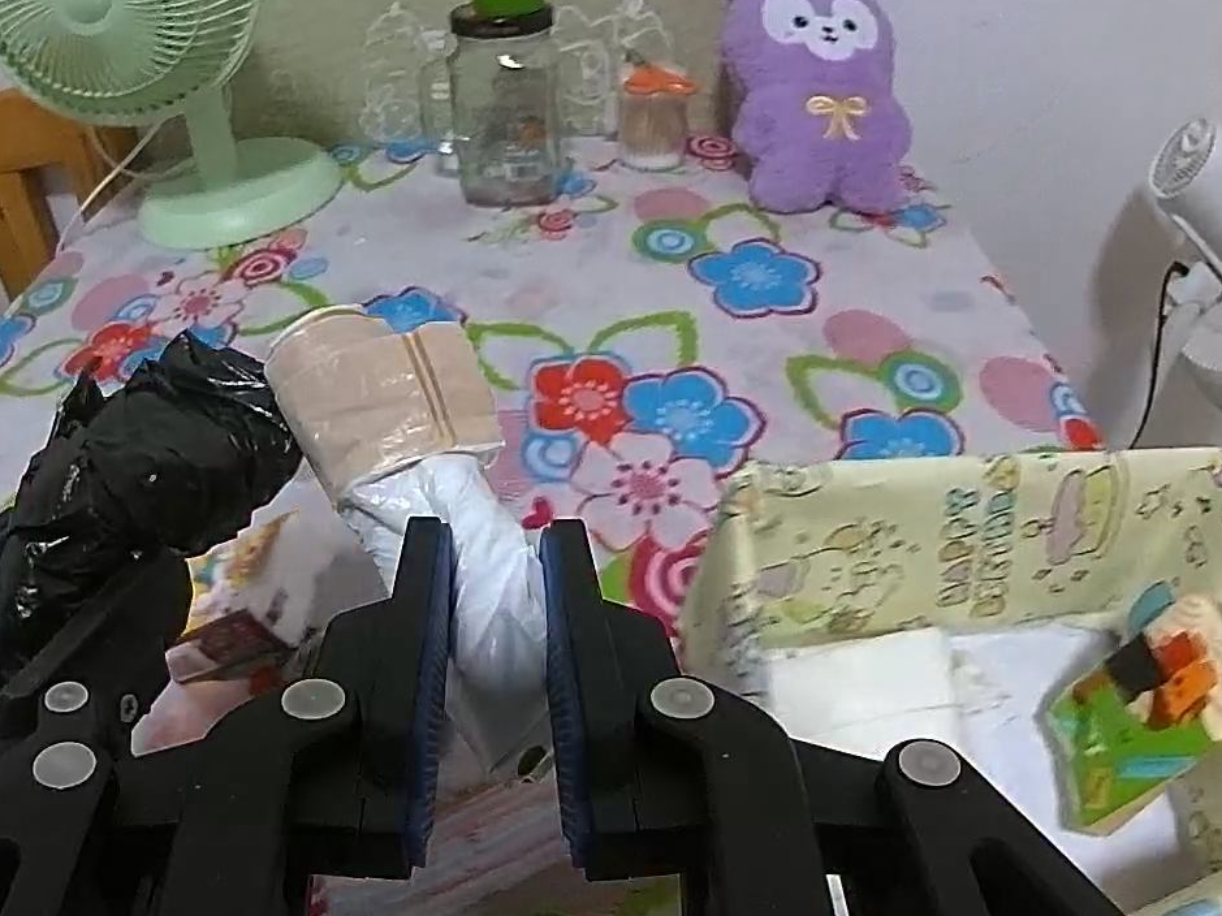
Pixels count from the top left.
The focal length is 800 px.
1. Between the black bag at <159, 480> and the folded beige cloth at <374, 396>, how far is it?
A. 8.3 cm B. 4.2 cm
B
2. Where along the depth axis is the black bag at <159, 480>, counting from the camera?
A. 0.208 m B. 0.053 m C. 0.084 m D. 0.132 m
D
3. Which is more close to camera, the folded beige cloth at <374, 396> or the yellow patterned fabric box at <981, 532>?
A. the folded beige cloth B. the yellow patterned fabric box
A
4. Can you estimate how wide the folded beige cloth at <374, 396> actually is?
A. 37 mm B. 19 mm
A
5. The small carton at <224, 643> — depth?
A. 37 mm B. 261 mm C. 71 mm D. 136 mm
B
